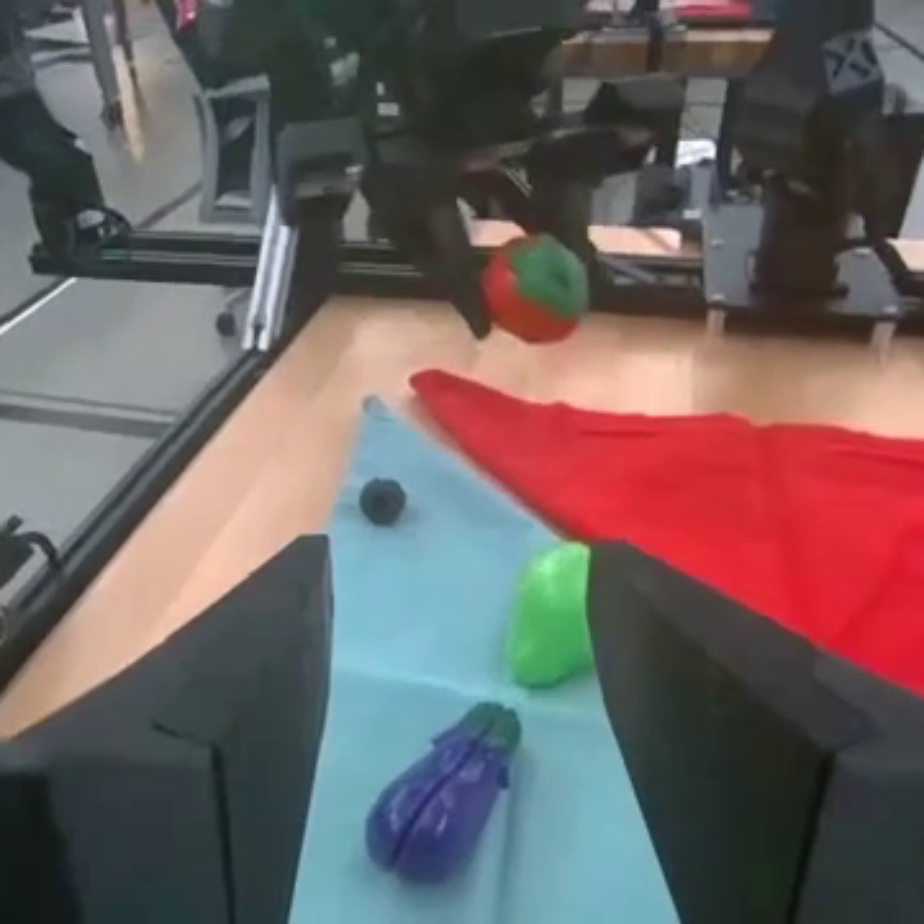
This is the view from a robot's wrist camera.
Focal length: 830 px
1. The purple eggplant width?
approx. 3.1cm
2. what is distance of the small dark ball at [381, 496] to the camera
approx. 43.2cm
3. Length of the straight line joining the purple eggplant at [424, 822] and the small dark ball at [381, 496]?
approx. 19.6cm
